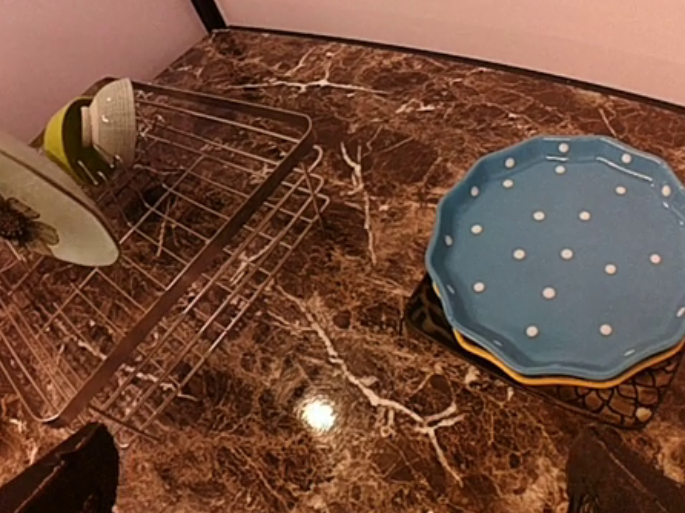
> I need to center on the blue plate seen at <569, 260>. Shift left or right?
right
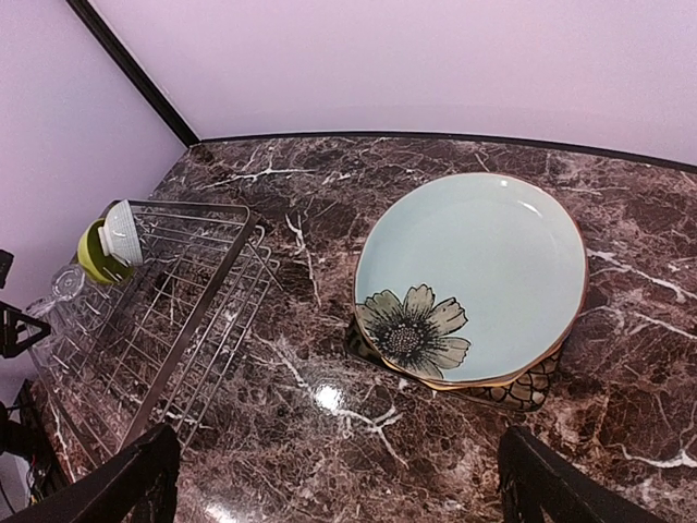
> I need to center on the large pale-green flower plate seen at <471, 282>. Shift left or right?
right
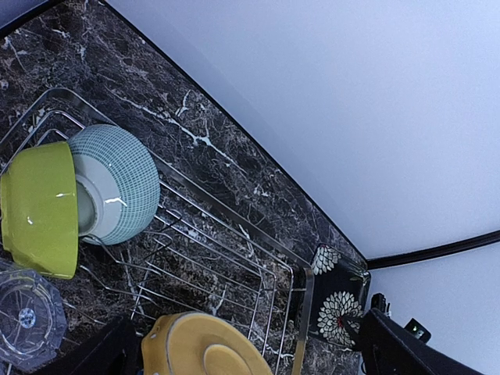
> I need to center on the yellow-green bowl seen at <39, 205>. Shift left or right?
left
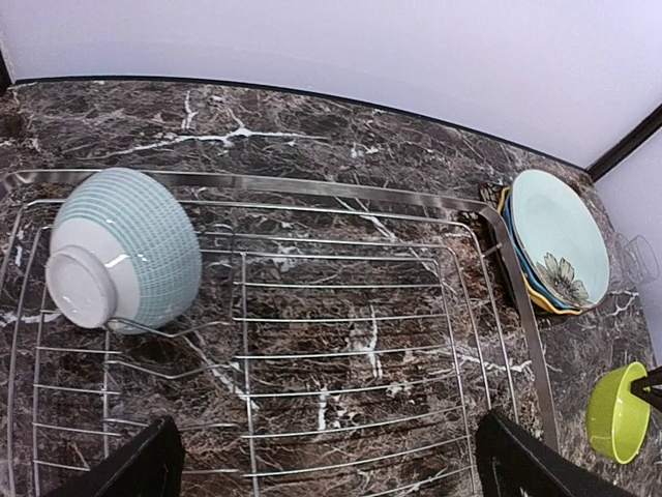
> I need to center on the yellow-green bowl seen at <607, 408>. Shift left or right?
right
